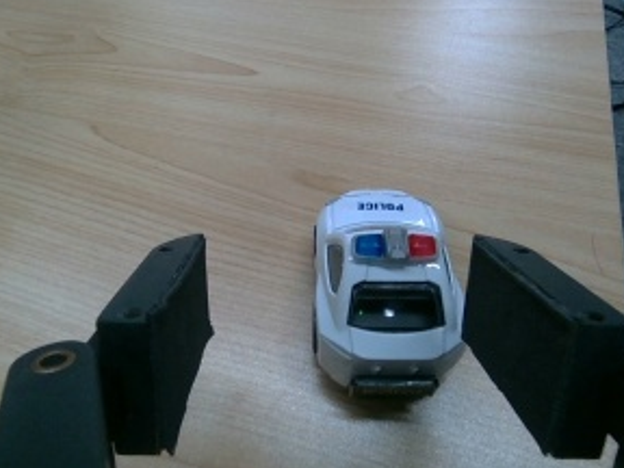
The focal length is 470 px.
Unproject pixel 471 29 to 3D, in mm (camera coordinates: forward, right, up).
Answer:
(232, 77, 99)

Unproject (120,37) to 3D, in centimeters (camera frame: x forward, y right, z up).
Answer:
(22.9, -9.5, 9.7)

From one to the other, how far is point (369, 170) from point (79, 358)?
13.6 cm

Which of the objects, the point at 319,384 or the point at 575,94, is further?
the point at 575,94

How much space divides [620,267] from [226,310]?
131 mm

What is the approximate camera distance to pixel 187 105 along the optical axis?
20.3cm

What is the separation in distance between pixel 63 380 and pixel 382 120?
16.4cm

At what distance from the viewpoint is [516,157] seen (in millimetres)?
186

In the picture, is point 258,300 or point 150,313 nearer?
point 150,313

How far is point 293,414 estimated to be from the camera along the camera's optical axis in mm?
133

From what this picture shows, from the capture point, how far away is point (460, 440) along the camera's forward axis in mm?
129

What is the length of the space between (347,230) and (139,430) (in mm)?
77

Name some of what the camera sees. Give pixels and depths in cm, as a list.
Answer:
- toy police car (386, 293): 12.1 cm
- table (163, 122): 19.7 cm

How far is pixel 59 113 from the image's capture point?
20.0 centimetres

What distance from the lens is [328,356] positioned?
12.2 centimetres

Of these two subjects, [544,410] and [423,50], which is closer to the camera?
[544,410]

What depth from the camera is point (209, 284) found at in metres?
0.155

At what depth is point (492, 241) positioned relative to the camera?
96 millimetres
